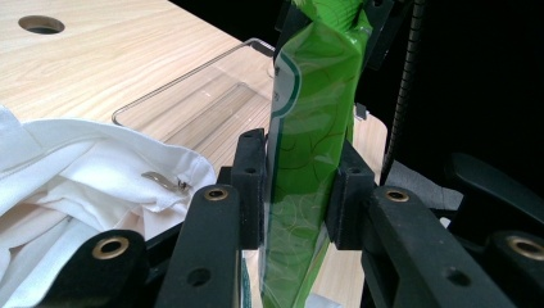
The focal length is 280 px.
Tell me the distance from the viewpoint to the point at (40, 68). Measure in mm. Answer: Roughly 326 mm
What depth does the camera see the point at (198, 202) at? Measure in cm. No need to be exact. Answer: Roughly 7 cm
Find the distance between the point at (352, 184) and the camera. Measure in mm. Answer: Roughly 81 mm
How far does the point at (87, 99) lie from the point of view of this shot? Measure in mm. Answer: Roughly 320 mm
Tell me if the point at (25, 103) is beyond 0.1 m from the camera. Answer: Yes
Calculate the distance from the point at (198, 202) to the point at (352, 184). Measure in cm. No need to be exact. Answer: Roughly 4 cm
